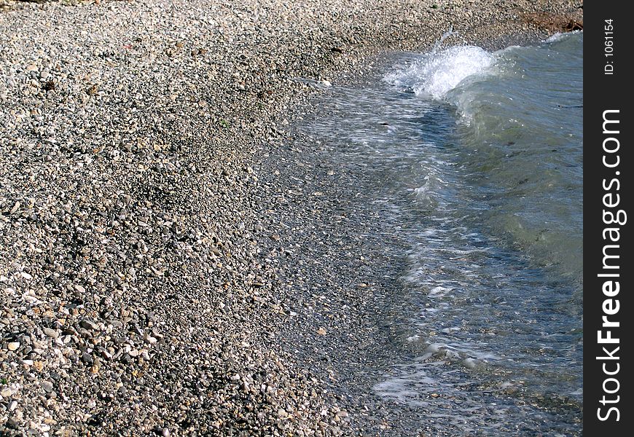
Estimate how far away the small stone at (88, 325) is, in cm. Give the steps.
Edges: (80, 321), (99, 329)
Actual size ≈ 17.9 cm
Apparent size = √((99 − 80)² + (329 − 321)²) = 21 px
Focal length ≈ 700 px
Depth = focal length × actual size / apparent size = 700 × 17.9 / 21 = 596.7 cm
